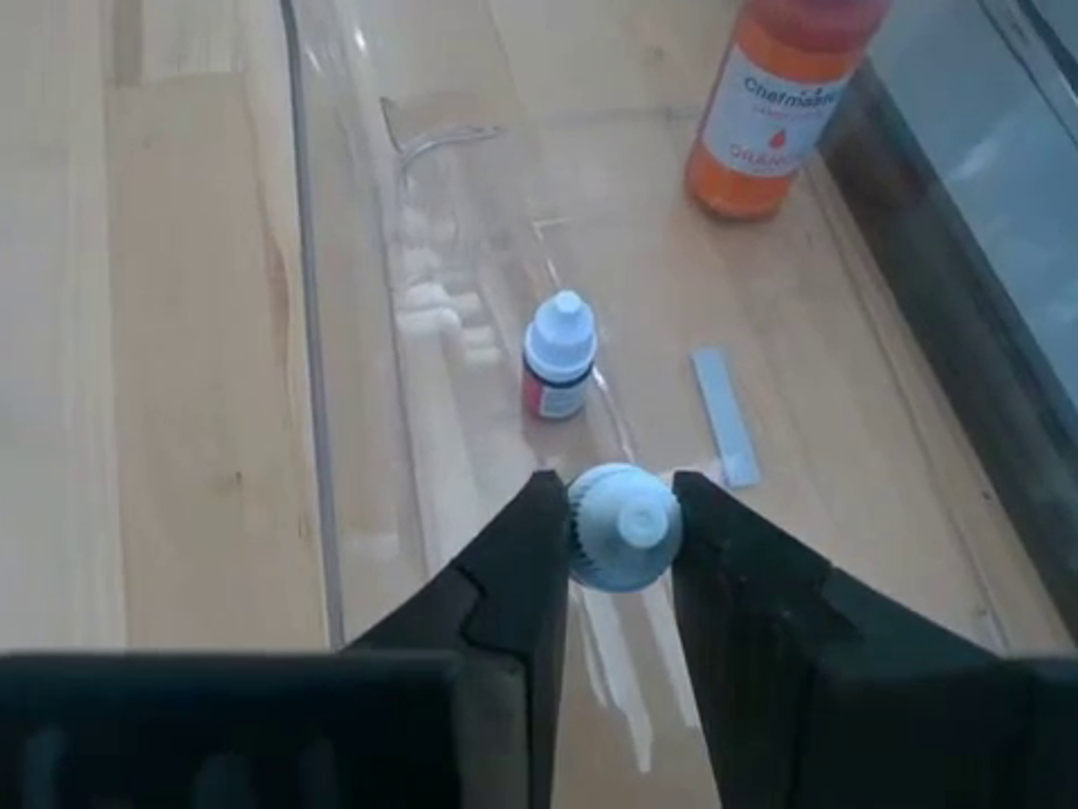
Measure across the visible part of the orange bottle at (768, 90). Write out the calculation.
Actual size ≈ 3.2 cm
Opposite edges: (721, 66), (827, 121)
Apparent size = √((827 - 721)² + (121 - 66)²) = 119 px
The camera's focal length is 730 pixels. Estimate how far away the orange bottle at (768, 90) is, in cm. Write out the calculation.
Distance = focal length · actual size / apparent size = 730 · 3.2 / 119 = 19.6 cm
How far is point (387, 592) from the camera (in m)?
0.181
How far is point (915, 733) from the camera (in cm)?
5.0
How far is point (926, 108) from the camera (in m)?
0.253
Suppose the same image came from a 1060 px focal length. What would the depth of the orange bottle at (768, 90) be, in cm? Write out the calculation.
Distance = focal length · actual size / apparent size = 1060 · 3.2 / 119 = 28.5 cm
